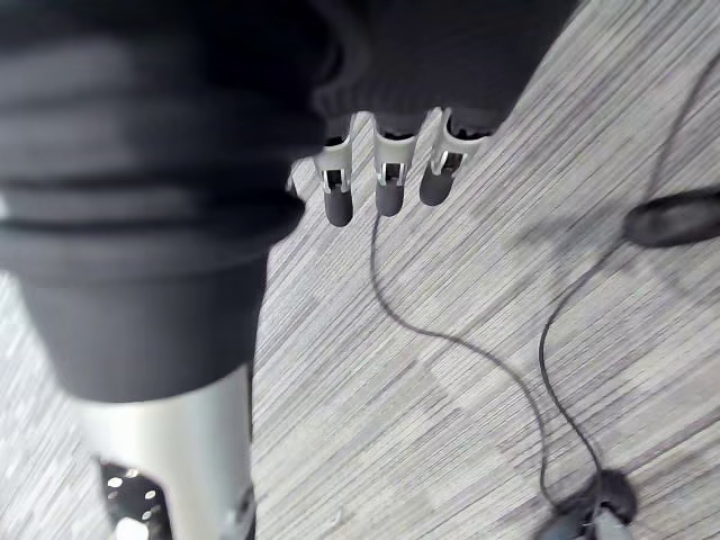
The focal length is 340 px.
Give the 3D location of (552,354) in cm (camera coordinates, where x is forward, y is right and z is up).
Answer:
(48.8, 29.1, -10.4)

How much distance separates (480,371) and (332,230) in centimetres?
34.8

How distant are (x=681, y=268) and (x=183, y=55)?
1.924 ft

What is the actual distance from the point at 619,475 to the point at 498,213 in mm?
400

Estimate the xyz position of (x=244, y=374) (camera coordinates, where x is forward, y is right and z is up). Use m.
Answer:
(0.062, -0.019, -0.017)

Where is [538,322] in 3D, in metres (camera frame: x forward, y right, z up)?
(0.493, 0.273, -0.058)

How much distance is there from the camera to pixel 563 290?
47.9 cm

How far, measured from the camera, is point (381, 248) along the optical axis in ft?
1.93

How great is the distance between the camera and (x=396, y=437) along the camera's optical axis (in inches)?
23.08

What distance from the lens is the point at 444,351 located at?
0.55 m

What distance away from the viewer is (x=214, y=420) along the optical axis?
0.06 m

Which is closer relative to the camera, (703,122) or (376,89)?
(376,89)

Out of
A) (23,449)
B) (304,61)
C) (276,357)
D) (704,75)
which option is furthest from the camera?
(23,449)

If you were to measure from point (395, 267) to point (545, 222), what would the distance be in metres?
0.23

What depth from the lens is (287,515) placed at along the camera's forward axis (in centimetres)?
69.4

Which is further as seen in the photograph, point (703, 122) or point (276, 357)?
point (276, 357)

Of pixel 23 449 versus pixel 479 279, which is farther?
pixel 23 449

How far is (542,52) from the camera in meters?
0.07

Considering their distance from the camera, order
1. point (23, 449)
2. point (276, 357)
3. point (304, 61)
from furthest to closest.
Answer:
1. point (23, 449)
2. point (276, 357)
3. point (304, 61)

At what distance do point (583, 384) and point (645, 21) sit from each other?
19.10 inches

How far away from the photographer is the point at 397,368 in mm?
581

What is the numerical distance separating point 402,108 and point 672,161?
54.3cm

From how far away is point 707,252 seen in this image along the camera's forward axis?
1.361 feet
